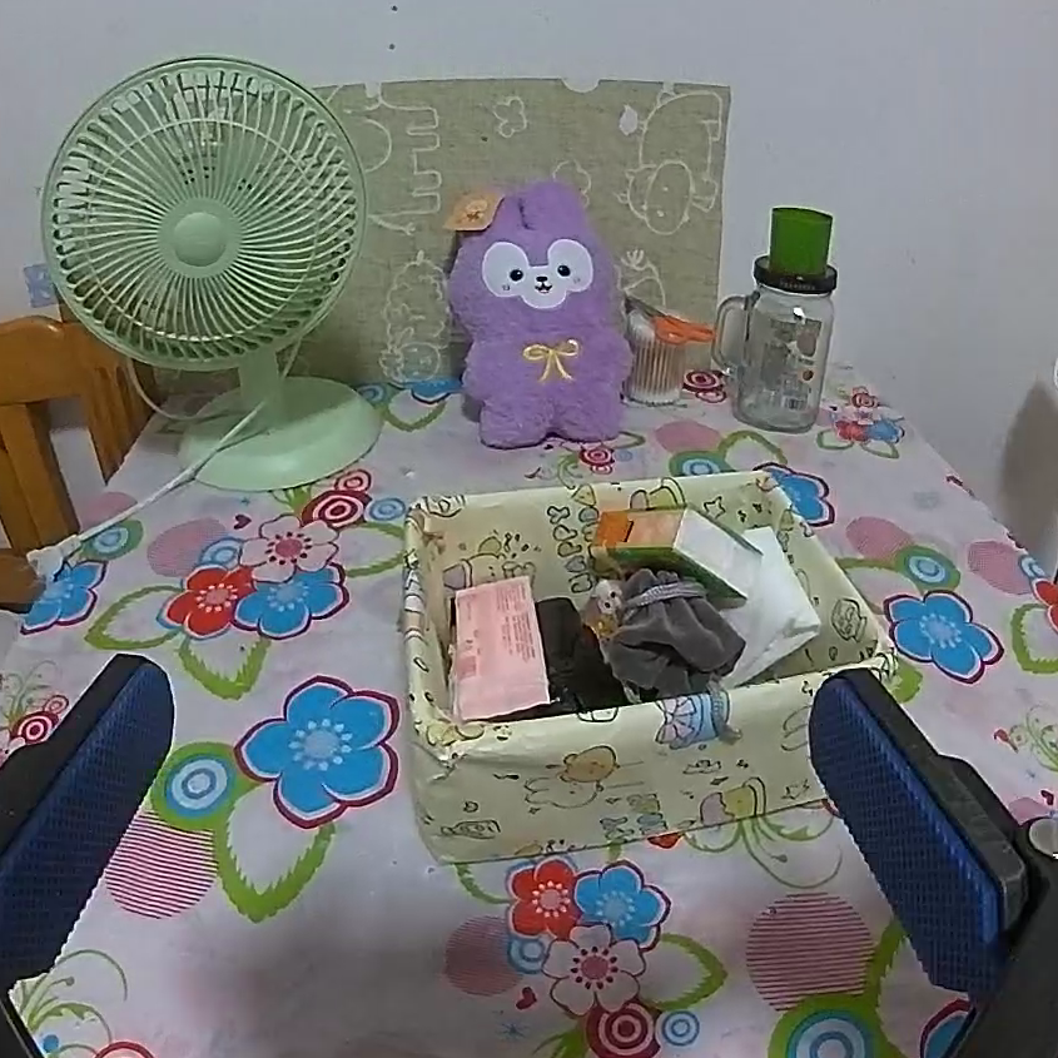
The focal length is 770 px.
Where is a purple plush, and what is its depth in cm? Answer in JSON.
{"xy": [544, 319], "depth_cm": 60.6}
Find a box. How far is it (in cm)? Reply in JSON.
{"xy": [604, 783], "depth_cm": 27.1}
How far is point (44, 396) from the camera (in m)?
0.69
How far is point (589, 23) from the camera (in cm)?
59.8
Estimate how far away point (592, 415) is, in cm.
62.3
